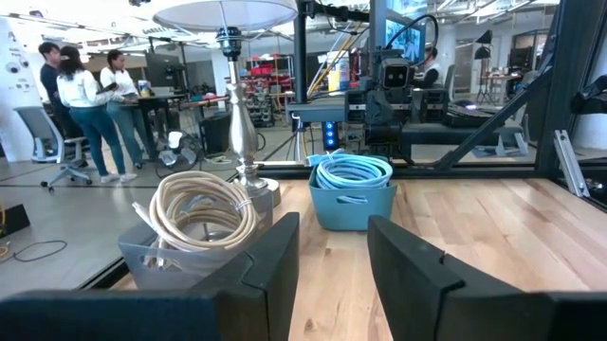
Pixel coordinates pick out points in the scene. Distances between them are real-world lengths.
From the spot at (130, 93) to the spot at (10, 122) it is 1.78m.
The distance from the grey bin located at (178, 269) to the spot at (366, 170) is 0.33m.
The Euclidean distance from the spot at (338, 20) to the spot at (74, 21) measures 4.50m.
The distance between the camera and the grey bin located at (178, 269) comes out to 0.37m.
The spot at (366, 170) lies at roughly 0.53m from the camera.
In the real scene, the spot at (305, 206) and the spot at (288, 245) are separated by 0.47m, point to point.
From the lens, the spot at (305, 206) is about 0.55m away.
